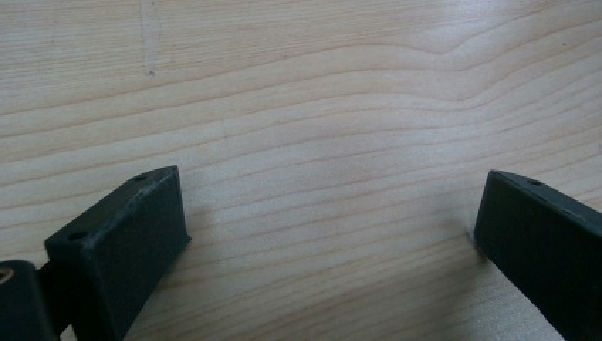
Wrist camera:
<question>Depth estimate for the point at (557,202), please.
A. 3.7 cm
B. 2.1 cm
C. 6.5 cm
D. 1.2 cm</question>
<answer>C. 6.5 cm</answer>
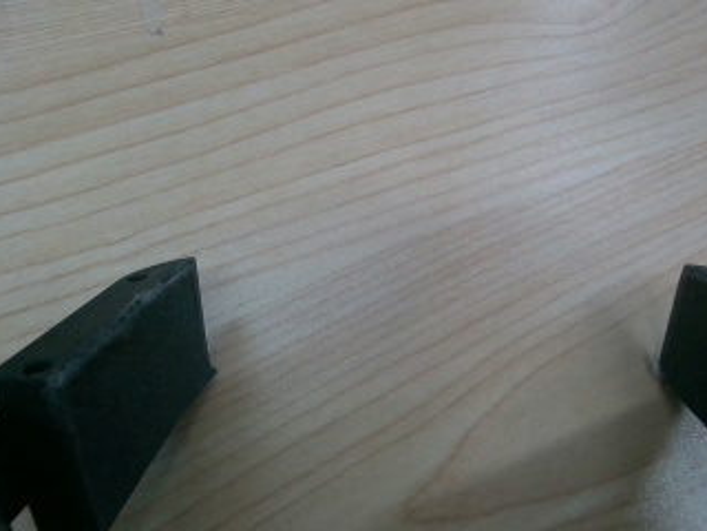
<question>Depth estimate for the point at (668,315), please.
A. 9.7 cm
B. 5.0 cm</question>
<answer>A. 9.7 cm</answer>
